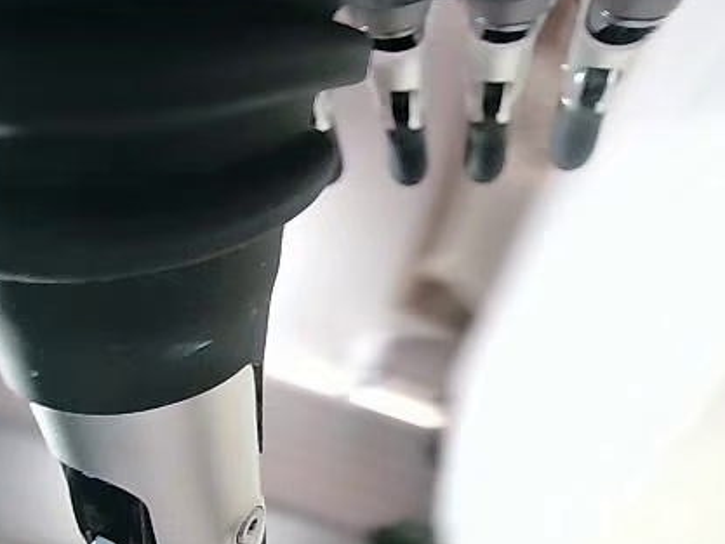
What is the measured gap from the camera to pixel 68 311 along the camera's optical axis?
0.063 metres

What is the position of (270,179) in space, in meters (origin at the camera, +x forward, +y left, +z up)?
(0.061, 0.010, 0.010)

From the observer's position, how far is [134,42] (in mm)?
47

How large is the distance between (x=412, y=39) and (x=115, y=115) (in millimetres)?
118

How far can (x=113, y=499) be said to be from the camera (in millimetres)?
81

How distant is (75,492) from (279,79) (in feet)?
0.224

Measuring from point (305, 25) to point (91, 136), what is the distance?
22 mm

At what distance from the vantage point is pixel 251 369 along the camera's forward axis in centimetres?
7.9

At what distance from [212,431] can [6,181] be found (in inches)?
1.65

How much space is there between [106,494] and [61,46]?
63 millimetres

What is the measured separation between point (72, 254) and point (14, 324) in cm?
1.8

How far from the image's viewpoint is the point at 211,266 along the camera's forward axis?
6.4 centimetres

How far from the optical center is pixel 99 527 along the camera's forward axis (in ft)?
0.277

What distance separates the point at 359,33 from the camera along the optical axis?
0.209 ft

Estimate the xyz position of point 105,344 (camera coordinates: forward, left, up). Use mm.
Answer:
(66, 30, -9)

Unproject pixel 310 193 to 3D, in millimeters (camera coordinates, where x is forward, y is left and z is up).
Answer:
(65, 6, 9)

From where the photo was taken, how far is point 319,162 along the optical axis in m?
0.066

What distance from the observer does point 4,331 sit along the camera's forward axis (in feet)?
0.214
